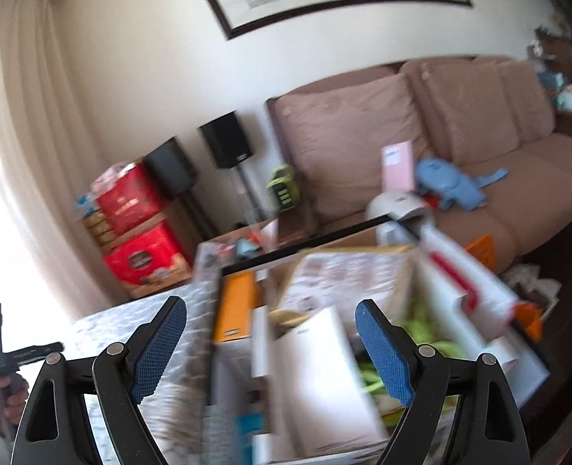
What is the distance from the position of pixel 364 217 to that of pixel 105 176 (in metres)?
1.034

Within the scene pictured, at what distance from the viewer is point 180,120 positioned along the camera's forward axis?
3.499 ft

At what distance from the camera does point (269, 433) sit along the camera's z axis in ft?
0.435

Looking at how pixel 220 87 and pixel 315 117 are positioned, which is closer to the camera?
pixel 315 117

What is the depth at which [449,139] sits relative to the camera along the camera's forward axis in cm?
85.4

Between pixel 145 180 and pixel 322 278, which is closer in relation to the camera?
pixel 322 278

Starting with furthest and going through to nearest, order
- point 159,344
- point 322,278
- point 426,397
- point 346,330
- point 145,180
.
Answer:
point 145,180 → point 322,278 → point 346,330 → point 159,344 → point 426,397

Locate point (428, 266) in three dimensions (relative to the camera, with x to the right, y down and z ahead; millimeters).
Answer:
(142, 33, 210)

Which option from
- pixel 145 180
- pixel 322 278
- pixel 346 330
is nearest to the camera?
pixel 346 330

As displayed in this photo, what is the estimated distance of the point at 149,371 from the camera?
2.56 inches

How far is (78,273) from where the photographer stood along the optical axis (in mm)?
689

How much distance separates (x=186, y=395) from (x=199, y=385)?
0.027 metres

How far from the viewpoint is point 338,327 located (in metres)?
0.196

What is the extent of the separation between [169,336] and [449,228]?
0.748 meters

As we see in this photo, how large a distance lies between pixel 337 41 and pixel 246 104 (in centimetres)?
58.3

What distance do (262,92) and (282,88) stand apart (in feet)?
0.315

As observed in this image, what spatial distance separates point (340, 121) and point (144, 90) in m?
1.006

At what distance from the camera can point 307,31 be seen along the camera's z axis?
0.899 meters

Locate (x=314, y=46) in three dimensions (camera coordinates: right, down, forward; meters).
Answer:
(0.158, -0.916, 0.939)

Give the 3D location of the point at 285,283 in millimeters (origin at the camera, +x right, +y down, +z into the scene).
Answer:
(0, 57, 267)

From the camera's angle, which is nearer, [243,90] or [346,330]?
[346,330]

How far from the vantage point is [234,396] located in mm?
220

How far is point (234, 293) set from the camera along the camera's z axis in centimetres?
31.3
